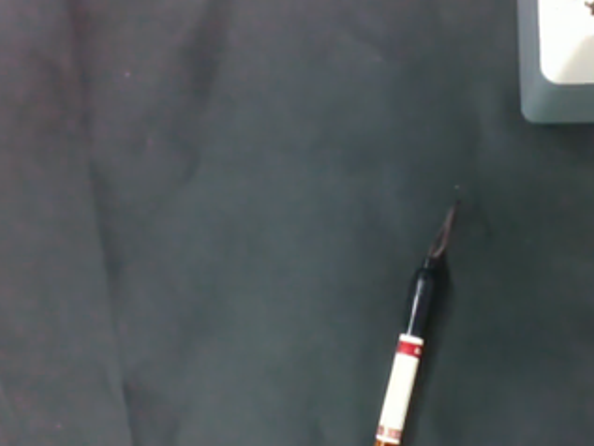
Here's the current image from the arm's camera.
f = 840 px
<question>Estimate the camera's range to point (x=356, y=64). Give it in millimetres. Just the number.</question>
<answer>310</answer>
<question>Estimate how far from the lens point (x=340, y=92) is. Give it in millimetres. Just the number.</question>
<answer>309</answer>
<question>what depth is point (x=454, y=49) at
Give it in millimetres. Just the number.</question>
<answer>307</answer>
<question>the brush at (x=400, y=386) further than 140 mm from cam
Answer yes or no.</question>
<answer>Yes</answer>
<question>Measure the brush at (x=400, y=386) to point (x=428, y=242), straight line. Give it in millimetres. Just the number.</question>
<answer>51</answer>
